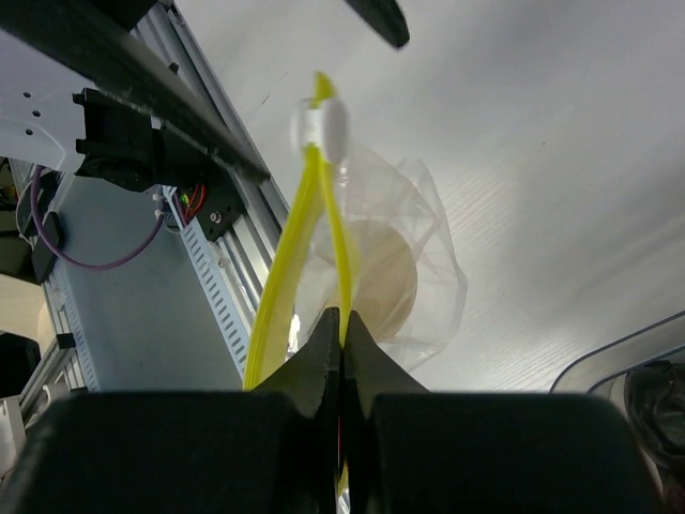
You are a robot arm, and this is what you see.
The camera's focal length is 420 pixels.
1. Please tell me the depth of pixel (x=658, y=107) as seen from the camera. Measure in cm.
approx. 25.3 centimetres
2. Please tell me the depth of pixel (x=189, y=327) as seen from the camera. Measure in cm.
approx. 53.7 centimetres
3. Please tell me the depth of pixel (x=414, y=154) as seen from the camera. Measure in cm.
approx. 35.1 centimetres
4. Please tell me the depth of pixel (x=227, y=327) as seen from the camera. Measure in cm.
approx. 49.3 centimetres
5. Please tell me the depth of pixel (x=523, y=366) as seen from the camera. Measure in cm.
approx. 29.8 centimetres
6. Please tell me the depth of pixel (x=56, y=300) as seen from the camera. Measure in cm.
approx. 80.2 centimetres
